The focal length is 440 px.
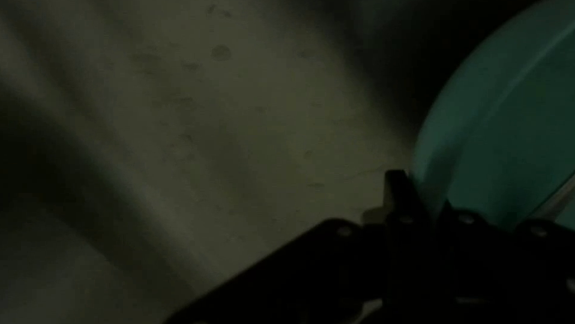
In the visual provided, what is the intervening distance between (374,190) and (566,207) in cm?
9.6

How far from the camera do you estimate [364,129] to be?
22.5 centimetres

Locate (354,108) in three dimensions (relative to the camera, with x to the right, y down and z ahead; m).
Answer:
(0.033, -0.027, 0.217)

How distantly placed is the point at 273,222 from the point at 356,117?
0.273 feet

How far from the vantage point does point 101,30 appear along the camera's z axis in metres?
0.186

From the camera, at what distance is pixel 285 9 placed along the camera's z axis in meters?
0.184

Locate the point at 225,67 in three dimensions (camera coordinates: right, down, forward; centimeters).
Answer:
(-2.8, -4.3, 20.1)

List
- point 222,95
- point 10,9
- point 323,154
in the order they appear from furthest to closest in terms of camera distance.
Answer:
point 323,154
point 222,95
point 10,9

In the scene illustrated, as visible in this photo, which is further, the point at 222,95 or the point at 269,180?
the point at 269,180

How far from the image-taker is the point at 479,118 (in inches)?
4.87

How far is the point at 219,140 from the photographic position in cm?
22.5

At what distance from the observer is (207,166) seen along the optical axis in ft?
0.755

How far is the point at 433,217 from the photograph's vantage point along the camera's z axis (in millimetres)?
134

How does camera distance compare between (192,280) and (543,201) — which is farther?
(192,280)

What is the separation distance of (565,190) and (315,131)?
0.120 m

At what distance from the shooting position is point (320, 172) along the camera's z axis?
242 mm

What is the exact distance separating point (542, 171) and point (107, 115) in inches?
7.67

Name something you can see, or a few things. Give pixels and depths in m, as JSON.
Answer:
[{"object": "bowl", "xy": [541, 108], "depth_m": 0.171}]
